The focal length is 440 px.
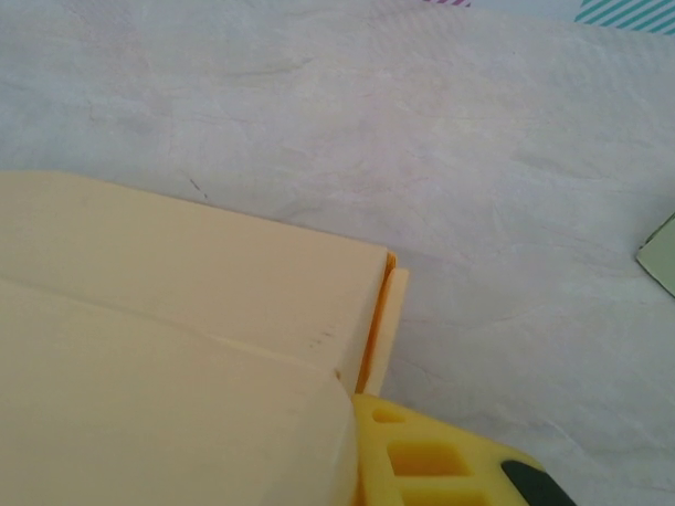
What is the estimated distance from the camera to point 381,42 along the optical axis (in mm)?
324

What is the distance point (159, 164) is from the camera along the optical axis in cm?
23.8

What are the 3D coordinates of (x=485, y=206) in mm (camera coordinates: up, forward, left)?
(24, 226, -77)

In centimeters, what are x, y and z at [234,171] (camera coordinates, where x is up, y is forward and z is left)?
(4.4, 23.6, 5.6)

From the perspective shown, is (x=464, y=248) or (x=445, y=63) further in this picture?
(x=445, y=63)

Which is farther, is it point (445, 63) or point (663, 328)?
point (445, 63)

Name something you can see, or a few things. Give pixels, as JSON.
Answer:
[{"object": "cream panel", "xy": [169, 352]}]

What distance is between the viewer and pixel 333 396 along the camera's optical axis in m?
0.078

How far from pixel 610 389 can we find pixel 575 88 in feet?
0.698

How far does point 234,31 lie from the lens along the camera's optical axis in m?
0.327

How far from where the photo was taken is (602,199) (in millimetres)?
232

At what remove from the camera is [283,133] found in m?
0.257

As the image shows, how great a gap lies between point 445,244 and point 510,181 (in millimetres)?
61

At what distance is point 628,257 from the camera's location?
0.685ft

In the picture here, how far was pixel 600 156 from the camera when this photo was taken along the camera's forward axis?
253 mm

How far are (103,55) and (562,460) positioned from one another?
0.358m

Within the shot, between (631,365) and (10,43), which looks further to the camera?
(10,43)

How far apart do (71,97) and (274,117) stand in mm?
133
